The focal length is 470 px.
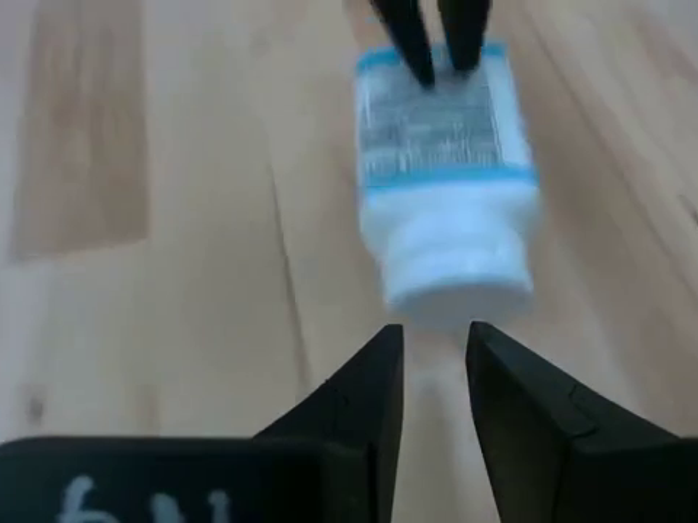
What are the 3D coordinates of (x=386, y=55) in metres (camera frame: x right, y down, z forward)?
(0.011, -0.059, 0.135)

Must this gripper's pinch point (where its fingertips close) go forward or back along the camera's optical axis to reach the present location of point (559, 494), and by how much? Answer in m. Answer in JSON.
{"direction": "back", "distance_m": 0.049}

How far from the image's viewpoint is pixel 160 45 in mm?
208

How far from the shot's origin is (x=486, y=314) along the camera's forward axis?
0.119 m

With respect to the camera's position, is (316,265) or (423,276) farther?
(316,265)

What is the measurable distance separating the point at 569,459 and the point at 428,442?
77 millimetres

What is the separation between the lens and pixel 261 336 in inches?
5.74

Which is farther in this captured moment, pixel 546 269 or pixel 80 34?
pixel 80 34

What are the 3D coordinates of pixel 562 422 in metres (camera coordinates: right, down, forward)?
(0.028, 0.021, 0.060)

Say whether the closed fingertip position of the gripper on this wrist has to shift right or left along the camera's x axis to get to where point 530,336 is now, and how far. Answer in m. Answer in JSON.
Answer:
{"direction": "right", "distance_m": 0.035}

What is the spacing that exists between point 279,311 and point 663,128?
158mm

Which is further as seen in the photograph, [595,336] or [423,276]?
[595,336]

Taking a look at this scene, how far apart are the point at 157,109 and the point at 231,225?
6.4 centimetres

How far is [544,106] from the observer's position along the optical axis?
7.02 inches

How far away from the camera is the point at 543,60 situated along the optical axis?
0.622 ft

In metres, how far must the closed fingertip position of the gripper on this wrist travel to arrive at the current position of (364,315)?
0.042

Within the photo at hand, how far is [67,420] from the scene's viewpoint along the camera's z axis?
139 mm

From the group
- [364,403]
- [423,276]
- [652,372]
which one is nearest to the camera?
[364,403]

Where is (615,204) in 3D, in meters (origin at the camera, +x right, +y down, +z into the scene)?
(0.094, -0.020, 0.157)

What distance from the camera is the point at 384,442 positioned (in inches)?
2.82

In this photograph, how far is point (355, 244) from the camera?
0.158 metres

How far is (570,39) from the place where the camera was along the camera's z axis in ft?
0.635

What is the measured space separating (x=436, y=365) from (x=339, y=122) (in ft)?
0.326

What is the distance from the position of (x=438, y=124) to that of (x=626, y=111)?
4.00 inches

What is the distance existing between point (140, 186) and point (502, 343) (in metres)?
0.141

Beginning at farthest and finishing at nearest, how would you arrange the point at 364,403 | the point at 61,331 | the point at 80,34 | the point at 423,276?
1. the point at 80,34
2. the point at 61,331
3. the point at 423,276
4. the point at 364,403

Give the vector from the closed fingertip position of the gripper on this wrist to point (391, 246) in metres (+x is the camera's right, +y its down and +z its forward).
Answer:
(-0.010, -0.023, 0.007)
